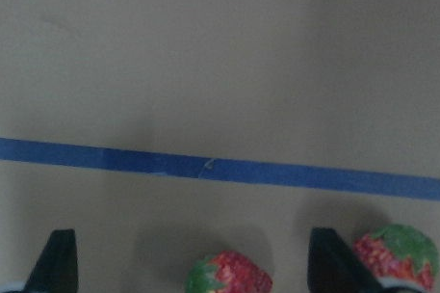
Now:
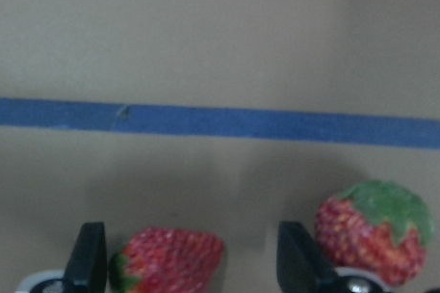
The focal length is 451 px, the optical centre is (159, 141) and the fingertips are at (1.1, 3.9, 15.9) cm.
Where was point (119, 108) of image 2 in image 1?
[207, 161]
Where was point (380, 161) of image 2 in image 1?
[400, 209]
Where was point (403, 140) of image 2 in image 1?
[418, 193]
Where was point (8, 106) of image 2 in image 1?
[118, 156]
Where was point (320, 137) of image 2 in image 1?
[357, 189]
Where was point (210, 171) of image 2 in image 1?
[273, 210]
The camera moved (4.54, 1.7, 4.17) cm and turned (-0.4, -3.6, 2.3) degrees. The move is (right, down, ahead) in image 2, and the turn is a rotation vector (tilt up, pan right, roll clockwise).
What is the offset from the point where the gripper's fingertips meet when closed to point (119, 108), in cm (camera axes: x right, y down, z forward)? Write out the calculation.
Match in image 1: (207, 161)
Lens distortion: small
Without the rotation = (207, 161) rotated by (0.4, 3.6, -2.3) degrees = (237, 155)
Disparity in x = 237 - 119 = 118 px
Pixels from centre = 237 - 159 = 78 px
Depth = (focal length * move right - pixels from centre * move ahead) / disparity = (451 * 4.54 - 78 * 4.17) / 118 = (2047.54 - 325.26) / 118 = 1722.28 / 118 = 14.6 cm
Right of the camera = (x - centre x) * depth / focal length = (119 - 159) * 14.6 / 451 = -1.3 cm
Down from the camera = (y - centre y) * depth / focal length = (108 - 141) * 14.6 / 451 = -1.1 cm
Offset = (right, down, depth) - fingertips = (-1.3, -1.1, 14.6) - (1.1, 3.9, 15.9) = (-2.4, -5.0, -1.3) cm
Would the fingertips close on that exact spot? no
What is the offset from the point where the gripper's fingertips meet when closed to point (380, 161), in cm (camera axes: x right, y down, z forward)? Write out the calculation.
Match in image 1: (400, 209)
Lens distortion: small
Without the rotation = (400, 209) rotated by (0.4, 3.6, -2.3) degrees = (440, 198)
Disparity in x = 440 - 380 = 60 px
Pixels from centre = 440 - 159 = 281 px
Depth = (focal length * move right - pixels from centre * move ahead) / disparity = (451 * 4.54 - 281 * 4.17) / 60 = (2047.54 - 1171.77) / 60 = 875.77 / 60 = 14.6 cm
Right of the camera = (x - centre x) * depth / focal length = (380 - 159) * 14.6 / 451 = 7.2 cm
Down from the camera = (y - centre y) * depth / focal length = (161 - 141) * 14.6 / 451 = 0.6 cm
Offset = (right, down, depth) - fingertips = (7.2, 0.6, 14.6) - (1.1, 3.9, 15.9) = (6.1, -3.3, -1.3) cm
Would the fingertips close on that exact spot? no
